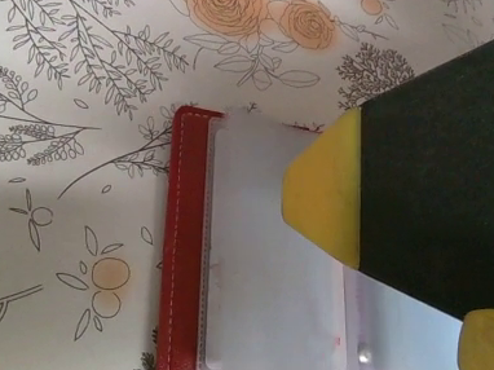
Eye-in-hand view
Robot, how far forward along the approach axis is the wallet at pixel 265,320 from your fingertips?
(A) 13.2 cm
(B) 6.4 cm
Answer: (B)
how much further forward from the fingertips to the red card holder at pixel 179,317
(A) 5.8 cm
(B) 3.9 cm
(C) 2.7 cm
Answer: (A)
Looking at this frame, should the TCP go left to align with the red card holder at pixel 179,317?
(A) Yes
(B) No
Answer: (A)
Do we move right or left to line up with the wallet at pixel 265,320?
(A) right
(B) left
Answer: (A)
